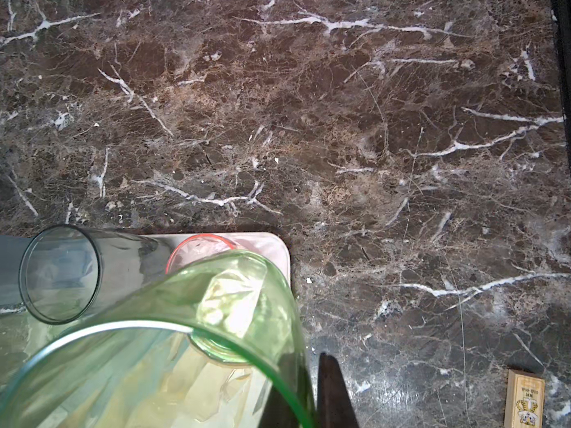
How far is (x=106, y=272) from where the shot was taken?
25.9cm

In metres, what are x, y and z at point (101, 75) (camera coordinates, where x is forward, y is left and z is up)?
(0.454, 0.286, 0.203)

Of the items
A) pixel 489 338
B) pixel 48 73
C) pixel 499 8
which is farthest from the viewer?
pixel 48 73

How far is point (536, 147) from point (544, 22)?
6.10 inches

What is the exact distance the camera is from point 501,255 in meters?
0.313

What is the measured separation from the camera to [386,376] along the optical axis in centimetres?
32.6

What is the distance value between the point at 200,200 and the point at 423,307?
0.322 metres

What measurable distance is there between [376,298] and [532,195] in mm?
221

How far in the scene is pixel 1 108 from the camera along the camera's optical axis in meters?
0.486

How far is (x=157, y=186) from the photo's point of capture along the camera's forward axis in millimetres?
415

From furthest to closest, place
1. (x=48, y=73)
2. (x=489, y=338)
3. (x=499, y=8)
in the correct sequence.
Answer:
(x=48, y=73) → (x=499, y=8) → (x=489, y=338)

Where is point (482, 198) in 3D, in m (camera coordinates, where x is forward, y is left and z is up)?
(0.324, -0.243, 0.017)

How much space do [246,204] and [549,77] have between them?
1.356ft

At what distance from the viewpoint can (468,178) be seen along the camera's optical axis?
32.9cm

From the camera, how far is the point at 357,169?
35.9cm

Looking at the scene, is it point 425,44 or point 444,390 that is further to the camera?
point 425,44

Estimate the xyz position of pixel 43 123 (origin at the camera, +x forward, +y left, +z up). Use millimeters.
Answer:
(467, 381, 135)

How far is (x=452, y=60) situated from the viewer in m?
0.347

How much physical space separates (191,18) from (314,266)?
39.5cm

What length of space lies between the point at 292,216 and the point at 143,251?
18.0 cm

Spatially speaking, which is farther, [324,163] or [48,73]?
[48,73]

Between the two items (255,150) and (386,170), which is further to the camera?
(255,150)

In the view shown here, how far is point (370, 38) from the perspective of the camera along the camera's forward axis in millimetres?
373
